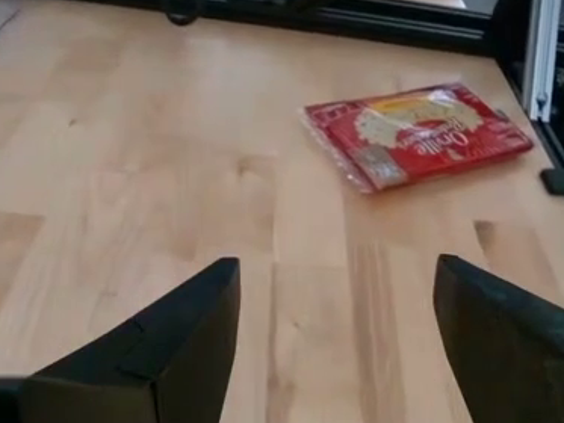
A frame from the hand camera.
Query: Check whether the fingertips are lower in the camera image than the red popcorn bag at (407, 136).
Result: Yes.
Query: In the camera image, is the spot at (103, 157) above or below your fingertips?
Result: Above.
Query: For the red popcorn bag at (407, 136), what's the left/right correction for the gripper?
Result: 7.6cm right.
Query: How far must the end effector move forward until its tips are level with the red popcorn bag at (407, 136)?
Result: 27.3cm.
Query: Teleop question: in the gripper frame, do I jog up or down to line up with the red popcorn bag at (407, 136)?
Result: Down.
